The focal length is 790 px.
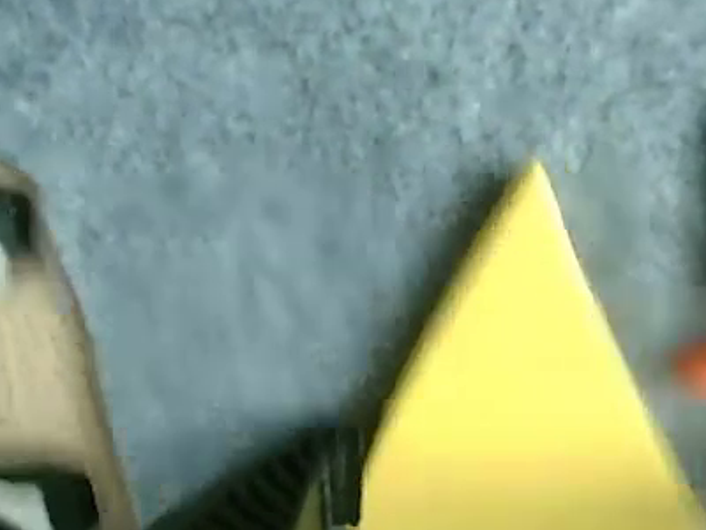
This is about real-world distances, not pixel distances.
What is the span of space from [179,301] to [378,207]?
0.030 meters

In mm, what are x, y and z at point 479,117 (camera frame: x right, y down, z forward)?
(16, -19, 100)

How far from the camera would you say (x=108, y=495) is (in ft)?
0.384

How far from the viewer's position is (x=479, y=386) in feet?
0.346

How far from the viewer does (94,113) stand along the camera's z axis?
0.337ft

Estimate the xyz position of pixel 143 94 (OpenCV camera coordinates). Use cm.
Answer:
(-2.6, -2.1, 10.2)

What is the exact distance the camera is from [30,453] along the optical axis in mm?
115

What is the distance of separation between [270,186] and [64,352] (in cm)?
3.7

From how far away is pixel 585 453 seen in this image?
10.7 cm

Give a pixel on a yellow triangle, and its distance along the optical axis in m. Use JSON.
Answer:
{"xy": [537, 412], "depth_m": 0.106}

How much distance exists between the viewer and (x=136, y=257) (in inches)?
4.23

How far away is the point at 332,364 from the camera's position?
0.110 meters

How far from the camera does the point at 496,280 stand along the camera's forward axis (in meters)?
0.101

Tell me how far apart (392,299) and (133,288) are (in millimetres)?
35

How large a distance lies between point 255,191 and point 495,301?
0.112 ft
